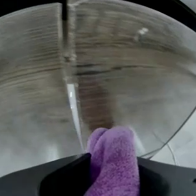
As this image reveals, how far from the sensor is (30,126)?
0.110 meters

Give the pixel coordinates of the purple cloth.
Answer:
(113, 181)

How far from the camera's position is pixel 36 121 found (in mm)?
109

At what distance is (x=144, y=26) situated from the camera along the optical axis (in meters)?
0.079

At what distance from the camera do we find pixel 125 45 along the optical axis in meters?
0.087

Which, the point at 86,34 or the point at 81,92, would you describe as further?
the point at 81,92

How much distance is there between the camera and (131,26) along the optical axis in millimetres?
77

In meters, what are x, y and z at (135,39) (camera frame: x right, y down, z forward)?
(0.037, -0.059, 0.085)

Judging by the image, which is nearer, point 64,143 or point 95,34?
point 95,34

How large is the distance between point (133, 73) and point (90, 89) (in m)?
0.054

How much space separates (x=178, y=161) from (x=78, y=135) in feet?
2.609

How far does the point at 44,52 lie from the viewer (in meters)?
0.073

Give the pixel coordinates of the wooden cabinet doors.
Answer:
(2, 73)

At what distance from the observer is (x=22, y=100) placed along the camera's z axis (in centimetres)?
8.9

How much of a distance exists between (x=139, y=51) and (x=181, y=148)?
0.897m

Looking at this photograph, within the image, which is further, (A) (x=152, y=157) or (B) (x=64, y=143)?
(A) (x=152, y=157)

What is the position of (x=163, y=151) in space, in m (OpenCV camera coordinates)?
(0.488, 0.387, 0.555)

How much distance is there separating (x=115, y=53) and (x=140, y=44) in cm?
2.9

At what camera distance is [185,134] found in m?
0.650
